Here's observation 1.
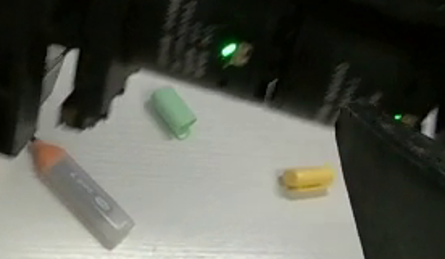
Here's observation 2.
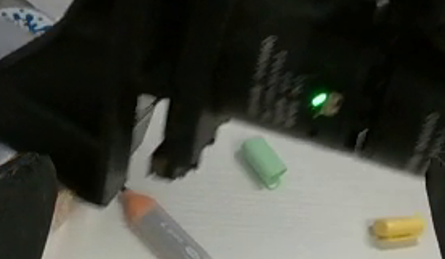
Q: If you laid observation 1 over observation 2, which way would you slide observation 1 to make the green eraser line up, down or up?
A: Down.
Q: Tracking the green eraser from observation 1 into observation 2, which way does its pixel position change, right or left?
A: Right.
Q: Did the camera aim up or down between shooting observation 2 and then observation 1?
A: Down.
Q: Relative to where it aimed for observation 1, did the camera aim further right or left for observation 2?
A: Left.
